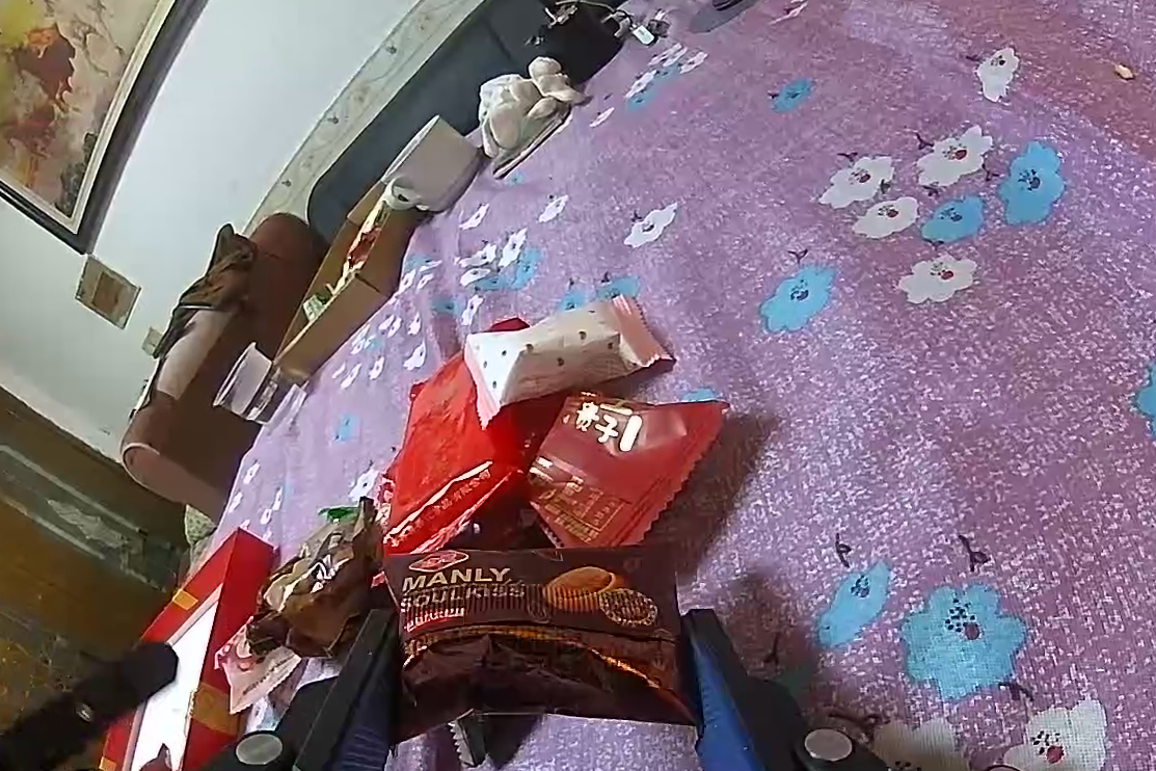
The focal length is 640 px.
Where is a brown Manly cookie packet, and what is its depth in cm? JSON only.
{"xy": [538, 628], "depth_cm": 11.0}
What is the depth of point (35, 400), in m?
2.721
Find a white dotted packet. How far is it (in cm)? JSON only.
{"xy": [564, 357], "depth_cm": 20.1}
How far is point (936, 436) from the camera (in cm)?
11.6
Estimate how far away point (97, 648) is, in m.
2.556
